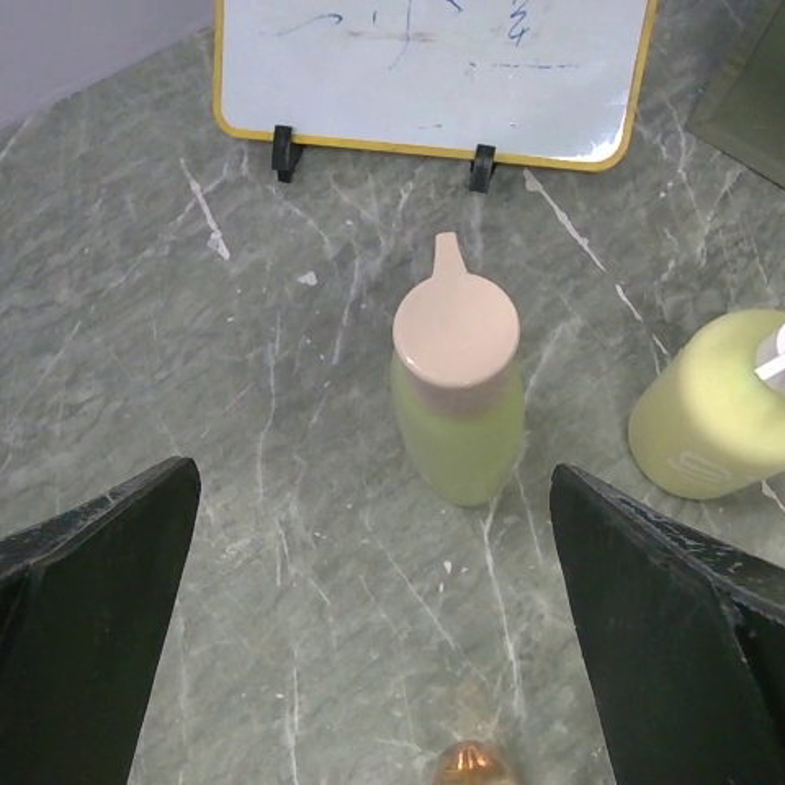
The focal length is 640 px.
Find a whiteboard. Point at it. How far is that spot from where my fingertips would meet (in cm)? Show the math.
Where the fingertips would meet: at (383, 477), depth ≈ 14.9 cm
Whiteboard: at (533, 80), depth ≈ 43.2 cm
Forward = object depth − fingertip depth = 43.2 − 14.9 = 28.3 cm
Right of the fingertips ≈ 10.5 cm
Down from the fingertips ≈ -23.3 cm
Total distance = √(forward² + right² + down²) = √(28.3² + 10.5² + (-23.3)²) = 38.1 cm
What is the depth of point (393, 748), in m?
0.363
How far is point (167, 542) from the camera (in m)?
0.129
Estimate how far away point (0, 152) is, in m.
0.534
